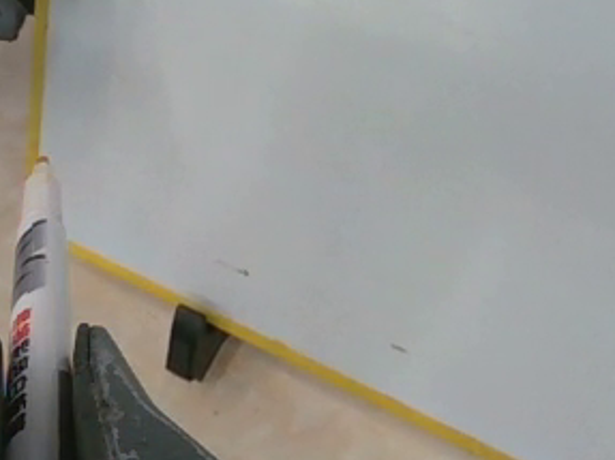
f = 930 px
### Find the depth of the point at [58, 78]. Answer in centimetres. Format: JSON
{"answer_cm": 35.5}

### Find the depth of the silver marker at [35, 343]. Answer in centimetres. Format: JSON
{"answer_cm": 13.7}

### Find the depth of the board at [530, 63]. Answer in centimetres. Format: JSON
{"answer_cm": 29.9}

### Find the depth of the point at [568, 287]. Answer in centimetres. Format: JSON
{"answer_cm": 33.0}

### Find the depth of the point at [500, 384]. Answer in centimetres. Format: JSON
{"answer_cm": 35.0}

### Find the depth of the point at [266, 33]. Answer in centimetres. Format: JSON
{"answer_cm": 31.8}

